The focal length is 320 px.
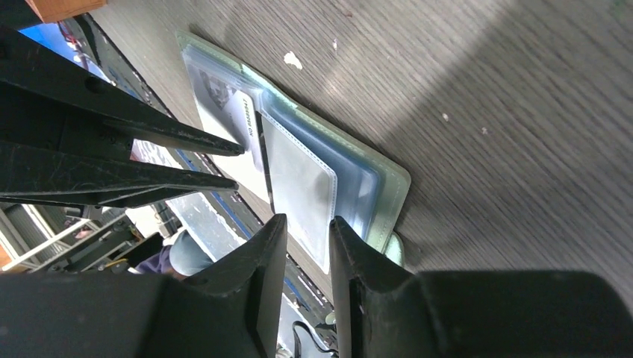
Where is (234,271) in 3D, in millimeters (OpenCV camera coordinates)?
(-20, 22, 82)

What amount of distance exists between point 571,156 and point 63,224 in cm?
400.6

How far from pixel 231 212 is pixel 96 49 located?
25.6 centimetres

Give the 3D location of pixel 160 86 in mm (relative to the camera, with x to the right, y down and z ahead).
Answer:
(-138, -88, 291)

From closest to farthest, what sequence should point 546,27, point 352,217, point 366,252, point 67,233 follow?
point 546,27 < point 366,252 < point 352,217 < point 67,233

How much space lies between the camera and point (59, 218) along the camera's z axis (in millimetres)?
3187

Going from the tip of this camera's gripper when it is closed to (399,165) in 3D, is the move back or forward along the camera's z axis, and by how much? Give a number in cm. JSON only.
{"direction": "back", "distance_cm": 2.8}

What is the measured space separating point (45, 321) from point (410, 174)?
0.11m

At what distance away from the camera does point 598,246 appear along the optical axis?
8.3 centimetres

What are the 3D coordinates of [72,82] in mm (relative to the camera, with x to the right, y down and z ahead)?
(-109, -46, 145)

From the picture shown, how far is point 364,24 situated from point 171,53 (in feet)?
0.59

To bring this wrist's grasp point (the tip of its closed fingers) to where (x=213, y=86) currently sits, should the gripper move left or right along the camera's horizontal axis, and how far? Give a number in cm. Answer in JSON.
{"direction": "left", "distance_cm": 5.1}

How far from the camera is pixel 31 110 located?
14.7 cm

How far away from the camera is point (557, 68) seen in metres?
0.07

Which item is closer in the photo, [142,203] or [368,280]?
[368,280]

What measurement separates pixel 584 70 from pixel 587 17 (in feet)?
0.03

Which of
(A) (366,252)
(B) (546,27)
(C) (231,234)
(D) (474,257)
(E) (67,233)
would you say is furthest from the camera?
(E) (67,233)

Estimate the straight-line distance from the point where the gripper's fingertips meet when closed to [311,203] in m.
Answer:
0.02

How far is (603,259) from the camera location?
0.278 feet

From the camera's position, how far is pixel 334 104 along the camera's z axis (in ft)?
0.42

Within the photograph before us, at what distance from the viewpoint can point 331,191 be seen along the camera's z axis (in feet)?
0.48

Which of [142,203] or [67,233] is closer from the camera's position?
[142,203]

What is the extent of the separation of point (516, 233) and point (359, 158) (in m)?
0.06

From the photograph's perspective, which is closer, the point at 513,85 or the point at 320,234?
the point at 513,85

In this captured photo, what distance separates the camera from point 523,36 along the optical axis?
6.9cm

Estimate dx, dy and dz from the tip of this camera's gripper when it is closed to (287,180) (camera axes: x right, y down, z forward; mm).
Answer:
(-10, -19, 26)

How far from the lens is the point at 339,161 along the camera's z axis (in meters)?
0.13
